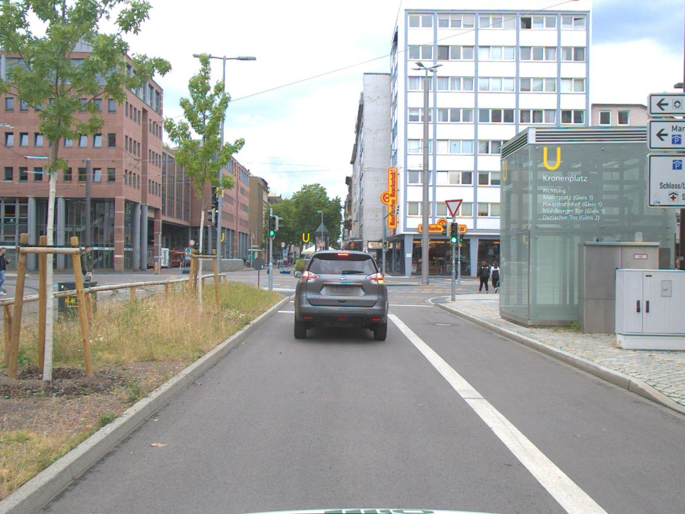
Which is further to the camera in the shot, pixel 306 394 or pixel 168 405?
pixel 306 394

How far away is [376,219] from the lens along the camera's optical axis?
7924 centimetres

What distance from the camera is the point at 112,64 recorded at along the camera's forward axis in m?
7.60

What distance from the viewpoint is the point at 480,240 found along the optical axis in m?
65.4

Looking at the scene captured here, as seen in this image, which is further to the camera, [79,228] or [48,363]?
[79,228]

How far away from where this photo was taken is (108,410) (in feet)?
21.6

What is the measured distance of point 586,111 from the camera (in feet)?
213

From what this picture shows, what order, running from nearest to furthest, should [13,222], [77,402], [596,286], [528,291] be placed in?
[77,402] → [596,286] → [528,291] → [13,222]

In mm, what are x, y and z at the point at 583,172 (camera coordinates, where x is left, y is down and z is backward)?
(-5535, -1838, -15844)

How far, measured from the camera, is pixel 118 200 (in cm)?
6617

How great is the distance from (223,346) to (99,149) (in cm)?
5990

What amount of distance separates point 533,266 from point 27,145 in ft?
203

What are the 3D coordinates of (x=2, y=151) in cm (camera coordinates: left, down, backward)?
(3262, -962, -6619)

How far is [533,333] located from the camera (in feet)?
48.3

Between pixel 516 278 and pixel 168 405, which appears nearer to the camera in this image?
pixel 168 405

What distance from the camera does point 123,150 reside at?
66326mm

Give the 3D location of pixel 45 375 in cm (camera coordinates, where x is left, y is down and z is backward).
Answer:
(339, 128, -790)

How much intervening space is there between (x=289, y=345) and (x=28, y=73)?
6789 mm

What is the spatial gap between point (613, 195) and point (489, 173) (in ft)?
164

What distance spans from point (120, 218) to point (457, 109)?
33.5m

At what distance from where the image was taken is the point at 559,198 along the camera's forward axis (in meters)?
15.8

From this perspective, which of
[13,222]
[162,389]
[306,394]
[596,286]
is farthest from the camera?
[13,222]

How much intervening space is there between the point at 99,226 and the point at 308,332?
199 feet
